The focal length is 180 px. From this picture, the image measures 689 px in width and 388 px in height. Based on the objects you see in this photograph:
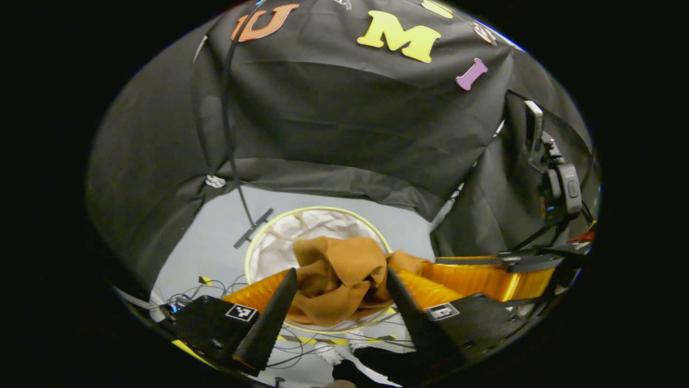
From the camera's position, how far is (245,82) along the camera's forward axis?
48.6 cm

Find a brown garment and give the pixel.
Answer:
[339,277]

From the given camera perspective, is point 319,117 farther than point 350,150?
No

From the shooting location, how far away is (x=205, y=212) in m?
0.789

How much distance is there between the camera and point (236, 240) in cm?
76.6

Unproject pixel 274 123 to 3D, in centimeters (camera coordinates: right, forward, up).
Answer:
(-32.0, 68.5, 39.3)

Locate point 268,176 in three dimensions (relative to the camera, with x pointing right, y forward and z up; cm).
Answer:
(-45.2, 95.7, 14.6)

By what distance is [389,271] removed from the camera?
0.136 m

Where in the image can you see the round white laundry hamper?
[269, 253]

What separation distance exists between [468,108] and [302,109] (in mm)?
826

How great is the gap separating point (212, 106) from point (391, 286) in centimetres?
99.2

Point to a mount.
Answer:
(560, 186)

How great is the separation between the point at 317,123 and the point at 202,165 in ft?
2.271

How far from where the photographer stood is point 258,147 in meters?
0.793

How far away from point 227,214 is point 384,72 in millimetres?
1129

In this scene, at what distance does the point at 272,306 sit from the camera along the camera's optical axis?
0.081 m

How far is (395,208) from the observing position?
1229mm

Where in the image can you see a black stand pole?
(225, 109)

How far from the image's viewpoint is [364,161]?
0.903 meters
